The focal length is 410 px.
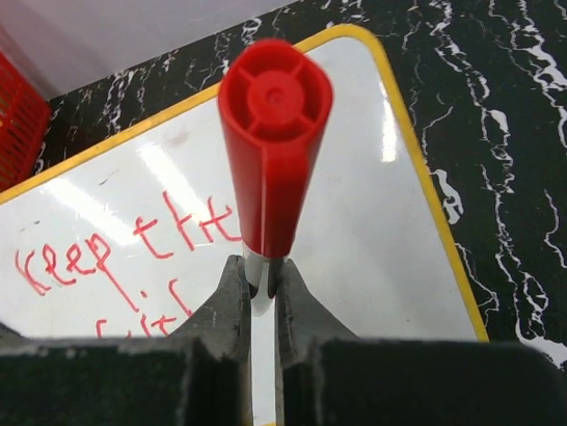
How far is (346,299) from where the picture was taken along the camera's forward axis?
0.238 metres

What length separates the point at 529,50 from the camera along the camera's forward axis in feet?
1.216

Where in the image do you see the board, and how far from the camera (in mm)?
(371, 223), 226 mm

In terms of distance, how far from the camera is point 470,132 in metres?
0.349

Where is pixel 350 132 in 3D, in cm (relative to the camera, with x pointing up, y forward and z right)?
(4.2, 21.4, 3.5)

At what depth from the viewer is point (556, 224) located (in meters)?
0.289

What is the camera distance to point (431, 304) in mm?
235

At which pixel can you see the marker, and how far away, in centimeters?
(276, 139), 5.2 centimeters

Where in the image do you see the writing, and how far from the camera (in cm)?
(151,241), 24.0 cm

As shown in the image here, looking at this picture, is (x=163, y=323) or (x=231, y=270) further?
(x=163, y=323)

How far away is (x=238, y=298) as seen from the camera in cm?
10.4

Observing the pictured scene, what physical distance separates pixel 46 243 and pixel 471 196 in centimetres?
30.5

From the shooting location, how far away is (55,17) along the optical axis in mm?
536

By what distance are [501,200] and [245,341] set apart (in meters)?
0.282

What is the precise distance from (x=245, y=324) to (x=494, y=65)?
0.382 meters

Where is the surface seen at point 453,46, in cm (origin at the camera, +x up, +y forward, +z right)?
(16.4, 40.5, 16.7)

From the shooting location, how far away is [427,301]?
235mm

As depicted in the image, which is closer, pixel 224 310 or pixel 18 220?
pixel 224 310

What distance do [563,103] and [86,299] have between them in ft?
1.273

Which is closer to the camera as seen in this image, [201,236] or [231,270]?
[231,270]
